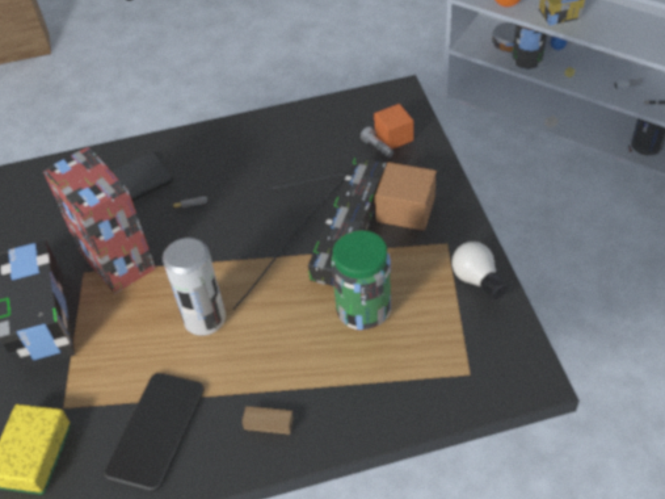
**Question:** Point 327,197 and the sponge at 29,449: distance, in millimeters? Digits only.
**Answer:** 512

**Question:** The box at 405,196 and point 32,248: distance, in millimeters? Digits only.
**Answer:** 481

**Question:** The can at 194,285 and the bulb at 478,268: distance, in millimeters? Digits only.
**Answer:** 349

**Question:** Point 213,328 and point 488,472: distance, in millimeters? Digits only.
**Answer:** 839

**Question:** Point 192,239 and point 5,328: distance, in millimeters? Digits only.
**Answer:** 242

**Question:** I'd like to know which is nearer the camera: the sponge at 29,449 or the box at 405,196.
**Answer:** sponge

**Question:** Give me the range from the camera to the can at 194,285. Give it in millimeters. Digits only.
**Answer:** 1046

